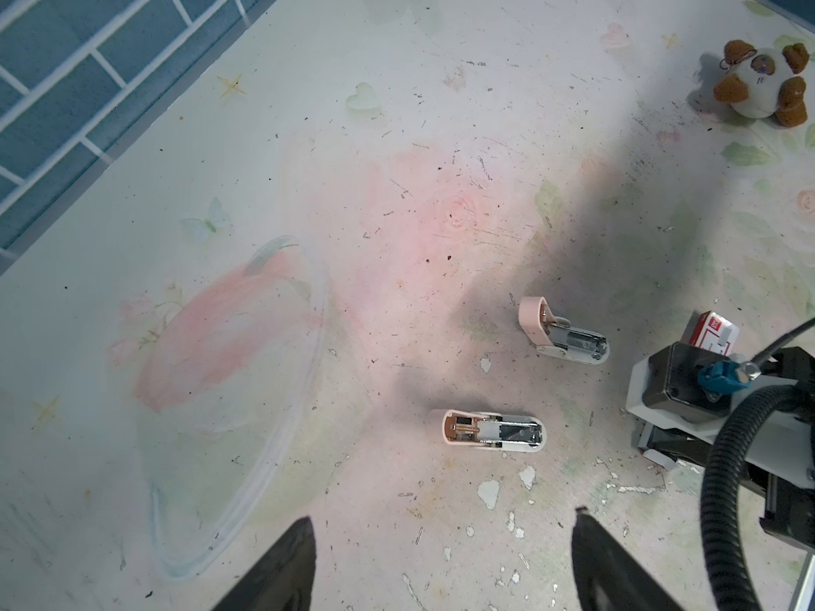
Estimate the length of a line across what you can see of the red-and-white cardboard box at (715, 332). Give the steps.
Physical size ≈ 3.7 cm
Endpoints: (696, 325), (735, 341)
Apparent size = sqrt((735 - 696)^2 + (341 - 325)^2) = 42 px
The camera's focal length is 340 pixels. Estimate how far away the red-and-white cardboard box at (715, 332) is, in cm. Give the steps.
Distance from the camera = focal length * physical size / apparent size = 340 * 3.7 / 42 = 30.0 cm
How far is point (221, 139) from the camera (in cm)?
34.5
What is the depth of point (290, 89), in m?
0.361
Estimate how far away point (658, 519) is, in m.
0.287
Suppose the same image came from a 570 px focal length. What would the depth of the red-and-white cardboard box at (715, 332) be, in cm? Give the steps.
Distance from the camera = focal length * physical size / apparent size = 570 * 3.7 / 42 = 50.2 cm
